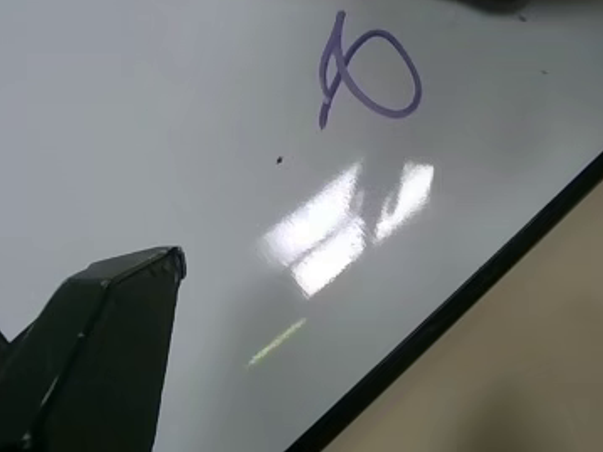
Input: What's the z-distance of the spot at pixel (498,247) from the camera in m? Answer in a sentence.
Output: Its depth is about 0.144 meters.
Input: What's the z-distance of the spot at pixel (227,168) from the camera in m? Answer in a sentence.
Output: Its depth is about 0.149 meters.
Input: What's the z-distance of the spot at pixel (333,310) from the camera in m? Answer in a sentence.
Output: Its depth is about 0.136 meters.
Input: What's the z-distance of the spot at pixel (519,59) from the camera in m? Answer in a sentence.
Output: Its depth is about 0.167 meters.
